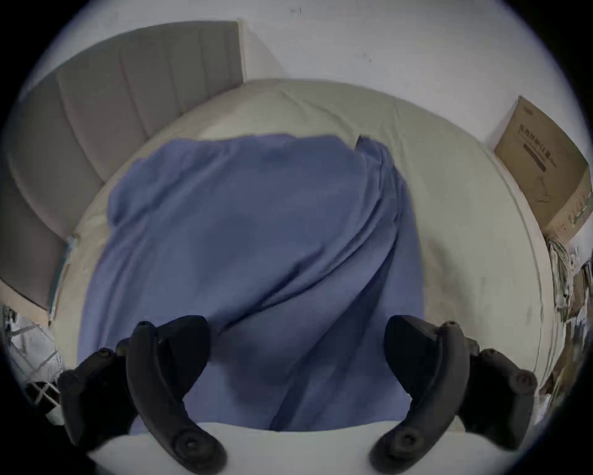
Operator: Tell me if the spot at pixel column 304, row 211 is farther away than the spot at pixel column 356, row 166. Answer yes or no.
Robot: no
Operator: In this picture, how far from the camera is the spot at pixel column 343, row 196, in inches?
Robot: 7.0
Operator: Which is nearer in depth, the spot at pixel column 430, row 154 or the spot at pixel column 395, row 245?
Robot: spot at pixel column 395, row 245
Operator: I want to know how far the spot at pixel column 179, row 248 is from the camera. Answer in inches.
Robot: 6.0
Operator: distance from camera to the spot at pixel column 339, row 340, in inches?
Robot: 4.7
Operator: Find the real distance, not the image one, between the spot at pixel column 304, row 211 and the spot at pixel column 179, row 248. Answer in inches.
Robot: 5.3
